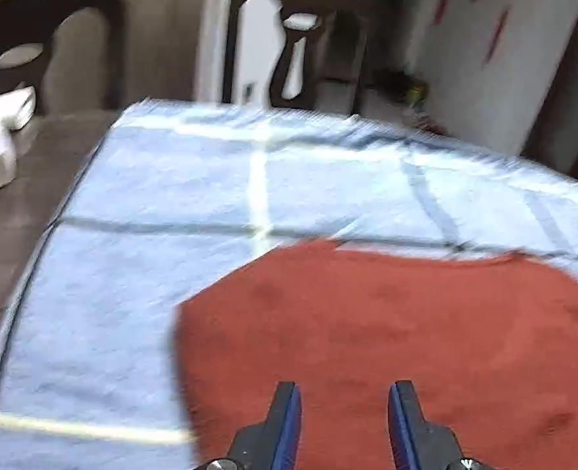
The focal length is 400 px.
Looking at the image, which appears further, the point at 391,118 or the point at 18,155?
the point at 391,118

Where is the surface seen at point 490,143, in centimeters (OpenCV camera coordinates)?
(131.1, -64.7, 240.1)

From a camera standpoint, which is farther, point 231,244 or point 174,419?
point 231,244

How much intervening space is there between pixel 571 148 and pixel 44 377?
11.284 feet

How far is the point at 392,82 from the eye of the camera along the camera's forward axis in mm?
3312

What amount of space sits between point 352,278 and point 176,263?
4.89 inches

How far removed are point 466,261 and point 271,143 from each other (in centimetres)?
23.3

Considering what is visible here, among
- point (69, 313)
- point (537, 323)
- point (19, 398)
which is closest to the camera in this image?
point (19, 398)

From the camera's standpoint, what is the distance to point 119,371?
0.202m

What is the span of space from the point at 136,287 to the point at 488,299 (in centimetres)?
26.1

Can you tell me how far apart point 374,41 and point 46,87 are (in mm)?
824

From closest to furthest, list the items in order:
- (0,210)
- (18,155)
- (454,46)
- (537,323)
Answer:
1. (537,323)
2. (0,210)
3. (18,155)
4. (454,46)

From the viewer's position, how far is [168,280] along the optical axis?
0.261 meters

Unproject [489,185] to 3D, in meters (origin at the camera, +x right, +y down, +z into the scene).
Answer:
(0.241, -0.066, 0.446)

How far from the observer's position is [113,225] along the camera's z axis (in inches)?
11.42

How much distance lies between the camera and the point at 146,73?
92.8 cm

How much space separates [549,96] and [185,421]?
2.607 meters

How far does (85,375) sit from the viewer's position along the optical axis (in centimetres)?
19.5

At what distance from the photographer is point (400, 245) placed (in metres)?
0.329

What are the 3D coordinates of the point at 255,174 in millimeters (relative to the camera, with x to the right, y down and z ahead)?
(-32, -57, 377)

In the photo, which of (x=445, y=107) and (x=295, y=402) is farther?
(x=445, y=107)

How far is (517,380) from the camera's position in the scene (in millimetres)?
227

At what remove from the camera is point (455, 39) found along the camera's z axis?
2.679 metres
